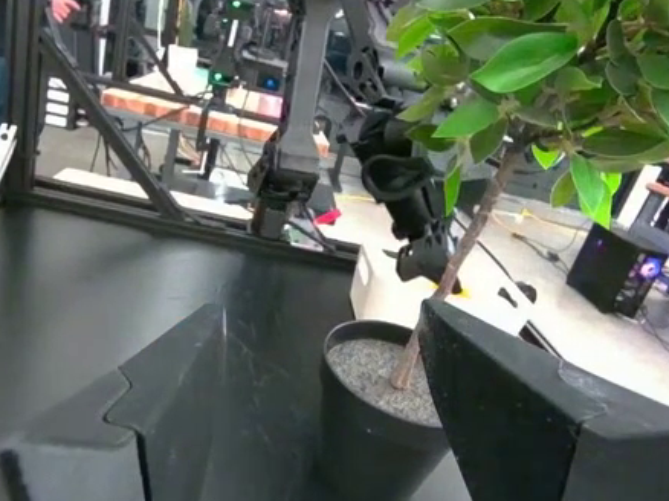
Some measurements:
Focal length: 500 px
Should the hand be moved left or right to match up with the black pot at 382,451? Right.
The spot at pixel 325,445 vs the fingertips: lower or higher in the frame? Lower.
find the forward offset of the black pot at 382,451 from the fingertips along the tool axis 15.8 cm.
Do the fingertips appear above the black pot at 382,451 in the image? Yes.
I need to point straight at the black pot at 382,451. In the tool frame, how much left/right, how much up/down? Right by 5.2 cm, then down by 18.2 cm.
